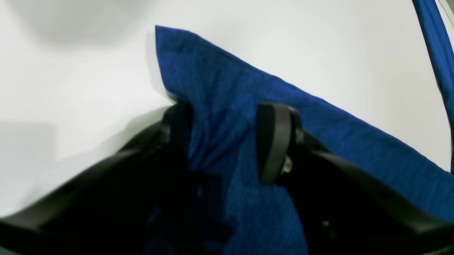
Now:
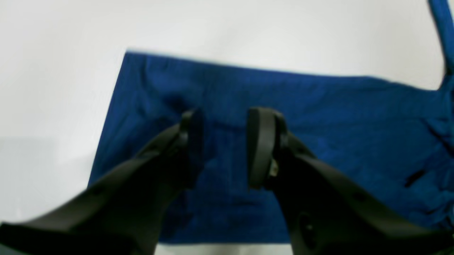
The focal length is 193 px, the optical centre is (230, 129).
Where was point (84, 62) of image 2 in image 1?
out of view
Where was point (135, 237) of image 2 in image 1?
on the gripper
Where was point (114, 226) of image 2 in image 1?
on the gripper
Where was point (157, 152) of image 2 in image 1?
on the gripper
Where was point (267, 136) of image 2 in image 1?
moved
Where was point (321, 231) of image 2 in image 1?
on the gripper
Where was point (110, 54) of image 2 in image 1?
out of view
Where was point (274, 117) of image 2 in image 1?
on the gripper
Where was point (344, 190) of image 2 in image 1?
on the gripper
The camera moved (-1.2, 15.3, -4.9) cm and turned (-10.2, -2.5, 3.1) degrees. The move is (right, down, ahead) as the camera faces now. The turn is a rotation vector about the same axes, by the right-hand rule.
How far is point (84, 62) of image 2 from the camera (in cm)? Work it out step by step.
Same point in image 1: out of view, so can't triangulate
Depth ≈ 14.1 cm
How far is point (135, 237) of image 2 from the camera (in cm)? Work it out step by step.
Same point in image 1: it moves with the camera, so can't triangulate
Depth ≈ 6.6 cm
